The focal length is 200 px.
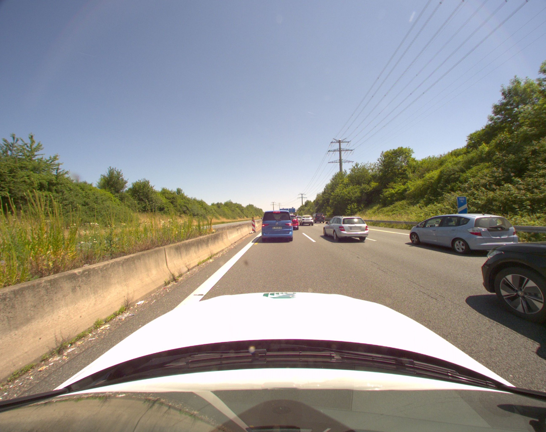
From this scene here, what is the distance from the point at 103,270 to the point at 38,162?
3411cm

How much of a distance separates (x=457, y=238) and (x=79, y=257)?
36.2ft

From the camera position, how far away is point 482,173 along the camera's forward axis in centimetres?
1846

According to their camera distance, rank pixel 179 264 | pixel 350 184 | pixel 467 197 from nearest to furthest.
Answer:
1. pixel 179 264
2. pixel 467 197
3. pixel 350 184

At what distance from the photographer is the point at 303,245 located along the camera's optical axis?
10.3 metres

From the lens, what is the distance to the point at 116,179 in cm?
3658

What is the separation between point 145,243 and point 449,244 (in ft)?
34.2

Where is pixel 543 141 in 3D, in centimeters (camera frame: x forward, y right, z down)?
(1456, 1898, -516)

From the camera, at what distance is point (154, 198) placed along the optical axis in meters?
44.7

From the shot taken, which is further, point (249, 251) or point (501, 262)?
point (249, 251)

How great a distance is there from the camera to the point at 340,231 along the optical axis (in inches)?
444

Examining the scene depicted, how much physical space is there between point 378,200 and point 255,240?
35.5 meters

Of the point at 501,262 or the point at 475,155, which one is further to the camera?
the point at 475,155

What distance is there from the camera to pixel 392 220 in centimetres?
2320

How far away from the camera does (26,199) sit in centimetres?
2343

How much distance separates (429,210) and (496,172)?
5.61 metres

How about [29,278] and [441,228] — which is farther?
[441,228]

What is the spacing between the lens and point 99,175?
118 feet

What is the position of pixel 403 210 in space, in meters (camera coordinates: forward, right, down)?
(26.43, 16.37, -0.57)

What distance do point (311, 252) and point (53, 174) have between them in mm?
34291

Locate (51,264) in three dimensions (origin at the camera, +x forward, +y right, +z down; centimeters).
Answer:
(302, -333, 73)

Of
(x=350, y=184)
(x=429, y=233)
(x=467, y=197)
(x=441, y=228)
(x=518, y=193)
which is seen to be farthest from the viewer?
(x=350, y=184)

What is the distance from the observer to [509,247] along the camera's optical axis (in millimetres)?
3118
